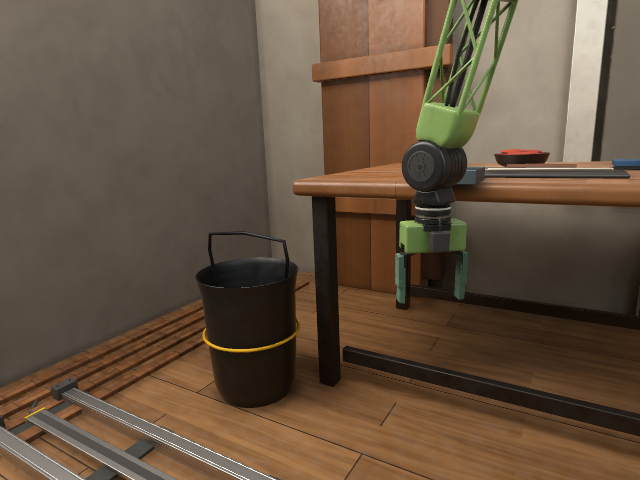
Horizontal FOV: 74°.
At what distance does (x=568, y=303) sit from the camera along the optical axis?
2.037m

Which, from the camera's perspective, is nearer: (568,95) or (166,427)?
(166,427)

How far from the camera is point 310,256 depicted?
275.2cm

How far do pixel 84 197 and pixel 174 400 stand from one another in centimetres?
93.0

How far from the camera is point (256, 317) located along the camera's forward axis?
1278 mm

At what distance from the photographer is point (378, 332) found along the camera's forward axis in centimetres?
187.3

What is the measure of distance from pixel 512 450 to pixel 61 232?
5.756 ft

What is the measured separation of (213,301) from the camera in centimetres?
128.4

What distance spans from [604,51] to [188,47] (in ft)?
6.277

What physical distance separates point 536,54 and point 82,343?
2.358m

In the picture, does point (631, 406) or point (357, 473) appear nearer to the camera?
point (357, 473)

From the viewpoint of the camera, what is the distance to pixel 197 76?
2.221 m

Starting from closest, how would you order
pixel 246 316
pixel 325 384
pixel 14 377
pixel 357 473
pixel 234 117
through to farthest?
pixel 357 473
pixel 246 316
pixel 325 384
pixel 14 377
pixel 234 117

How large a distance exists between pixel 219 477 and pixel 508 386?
2.715 feet

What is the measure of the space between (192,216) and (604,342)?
1.997 m

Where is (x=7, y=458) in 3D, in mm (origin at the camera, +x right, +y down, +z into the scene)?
(-869, 608, 1172)

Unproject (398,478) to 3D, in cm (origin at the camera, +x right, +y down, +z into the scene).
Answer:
(19.8, 60.1, 106.2)

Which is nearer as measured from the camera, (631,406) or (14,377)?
(631,406)

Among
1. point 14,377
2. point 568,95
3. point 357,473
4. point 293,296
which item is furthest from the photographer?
point 568,95

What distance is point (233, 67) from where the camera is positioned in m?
2.445

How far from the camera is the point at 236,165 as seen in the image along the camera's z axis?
253.5 cm

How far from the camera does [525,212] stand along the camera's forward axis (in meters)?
2.048

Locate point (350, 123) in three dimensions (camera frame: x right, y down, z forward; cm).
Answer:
(16.2, -61.9, 224.0)
